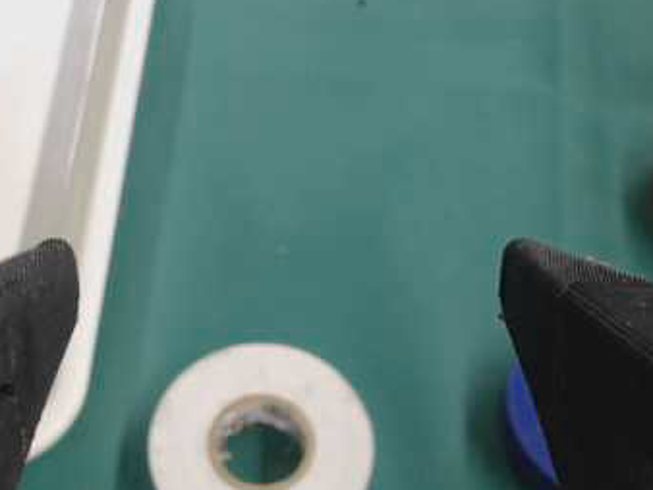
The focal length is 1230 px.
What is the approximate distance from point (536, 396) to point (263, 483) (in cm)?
28.2

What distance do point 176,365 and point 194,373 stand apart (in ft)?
0.073

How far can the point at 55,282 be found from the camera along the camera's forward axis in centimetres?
15.5

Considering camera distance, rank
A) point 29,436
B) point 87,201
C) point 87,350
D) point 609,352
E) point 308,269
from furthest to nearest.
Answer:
1. point 308,269
2. point 87,201
3. point 87,350
4. point 29,436
5. point 609,352

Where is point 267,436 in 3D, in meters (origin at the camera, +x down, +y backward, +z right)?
(0.068, -0.432, -0.021)

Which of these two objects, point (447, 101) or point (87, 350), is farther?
point (447, 101)

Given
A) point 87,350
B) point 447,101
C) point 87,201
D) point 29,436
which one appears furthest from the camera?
point 447,101

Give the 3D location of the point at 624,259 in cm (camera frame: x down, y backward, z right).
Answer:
(0.6, -48.7, 11.7)

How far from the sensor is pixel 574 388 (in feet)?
0.459

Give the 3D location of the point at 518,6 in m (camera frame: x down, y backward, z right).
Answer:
(-0.107, -0.553, 0.086)

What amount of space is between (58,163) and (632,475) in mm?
387

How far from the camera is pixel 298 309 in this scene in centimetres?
46.4

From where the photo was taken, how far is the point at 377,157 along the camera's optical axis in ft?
1.654

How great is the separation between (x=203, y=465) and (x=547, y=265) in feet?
0.922

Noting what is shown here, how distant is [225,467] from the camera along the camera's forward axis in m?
0.424

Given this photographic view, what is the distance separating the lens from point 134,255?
0.470m

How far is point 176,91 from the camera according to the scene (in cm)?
51.3

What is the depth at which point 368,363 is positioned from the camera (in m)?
0.454

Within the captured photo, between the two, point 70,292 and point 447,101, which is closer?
point 70,292

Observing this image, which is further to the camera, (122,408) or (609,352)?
(122,408)

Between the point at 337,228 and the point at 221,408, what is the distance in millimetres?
97

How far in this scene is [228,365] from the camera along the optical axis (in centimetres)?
43.0

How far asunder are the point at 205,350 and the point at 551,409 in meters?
0.313
